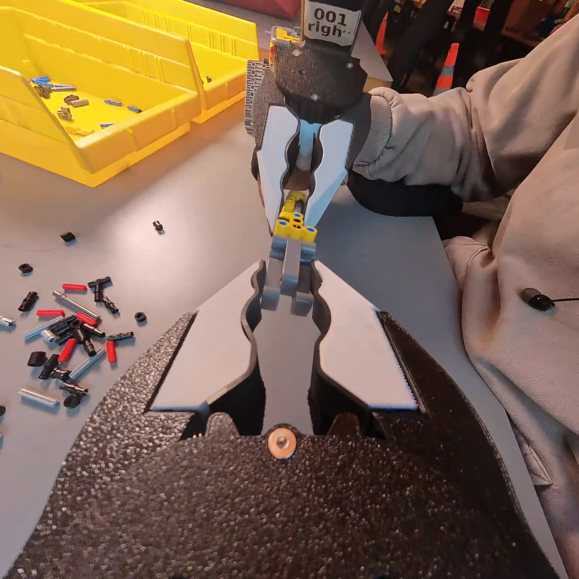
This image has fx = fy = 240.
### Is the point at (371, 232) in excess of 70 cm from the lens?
nope

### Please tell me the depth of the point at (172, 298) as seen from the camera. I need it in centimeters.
around 20.9 cm

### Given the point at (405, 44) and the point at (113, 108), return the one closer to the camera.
the point at (113, 108)

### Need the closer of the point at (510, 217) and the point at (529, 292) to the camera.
the point at (529, 292)

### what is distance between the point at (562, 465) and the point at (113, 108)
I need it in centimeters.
around 65.4 cm

